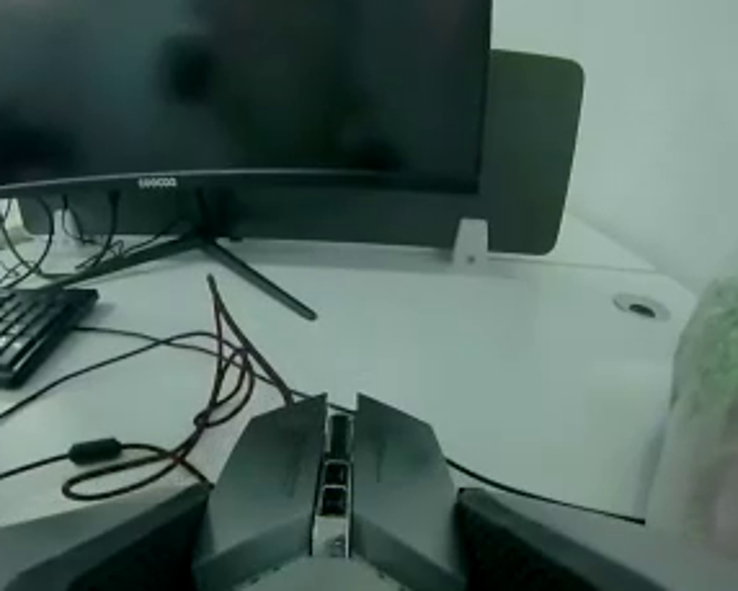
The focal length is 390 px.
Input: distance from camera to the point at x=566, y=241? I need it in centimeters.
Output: 65.5 centimeters
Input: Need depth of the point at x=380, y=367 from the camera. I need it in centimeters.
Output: 29.2 centimeters
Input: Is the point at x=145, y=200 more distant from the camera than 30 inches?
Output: no
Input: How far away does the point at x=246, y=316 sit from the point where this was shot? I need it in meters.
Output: 0.350 meters
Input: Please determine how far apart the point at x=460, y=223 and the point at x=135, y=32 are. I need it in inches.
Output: 16.7 inches
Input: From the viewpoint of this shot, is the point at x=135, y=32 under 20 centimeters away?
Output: no
